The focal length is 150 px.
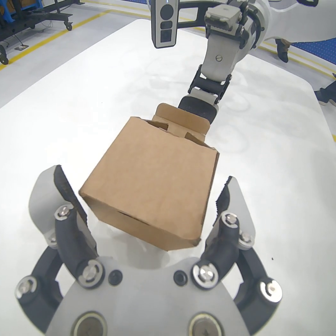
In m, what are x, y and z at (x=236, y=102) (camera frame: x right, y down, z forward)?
(0.142, -0.136, 0.331)

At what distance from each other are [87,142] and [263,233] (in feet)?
0.84

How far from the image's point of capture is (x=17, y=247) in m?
0.12

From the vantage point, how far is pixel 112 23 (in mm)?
1999

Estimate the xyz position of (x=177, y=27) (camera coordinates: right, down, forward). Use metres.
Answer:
(0.015, -0.202, 0.214)

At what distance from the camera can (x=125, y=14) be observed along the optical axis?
2.28 metres

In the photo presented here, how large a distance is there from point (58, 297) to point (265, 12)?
1.191 feet

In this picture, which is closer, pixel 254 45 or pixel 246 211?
pixel 246 211

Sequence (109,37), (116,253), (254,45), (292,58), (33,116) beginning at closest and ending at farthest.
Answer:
(116,253) < (33,116) < (254,45) < (109,37) < (292,58)

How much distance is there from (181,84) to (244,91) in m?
0.15

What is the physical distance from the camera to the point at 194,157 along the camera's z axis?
12.4 cm

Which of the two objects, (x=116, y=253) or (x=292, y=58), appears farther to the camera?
(x=292, y=58)

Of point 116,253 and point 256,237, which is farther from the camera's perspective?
point 256,237

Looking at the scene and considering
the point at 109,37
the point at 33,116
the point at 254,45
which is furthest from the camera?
the point at 109,37

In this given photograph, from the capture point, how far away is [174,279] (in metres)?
0.06

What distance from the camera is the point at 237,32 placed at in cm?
16.2

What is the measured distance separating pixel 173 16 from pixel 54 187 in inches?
10.18

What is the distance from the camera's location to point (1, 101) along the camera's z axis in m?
0.96

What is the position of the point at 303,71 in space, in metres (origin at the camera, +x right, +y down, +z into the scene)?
(1.851, -1.309, 2.130)

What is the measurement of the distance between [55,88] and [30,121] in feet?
0.28

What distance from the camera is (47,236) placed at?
0.07m

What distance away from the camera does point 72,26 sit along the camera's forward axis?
1.81m

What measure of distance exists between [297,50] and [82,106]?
352.9 centimetres
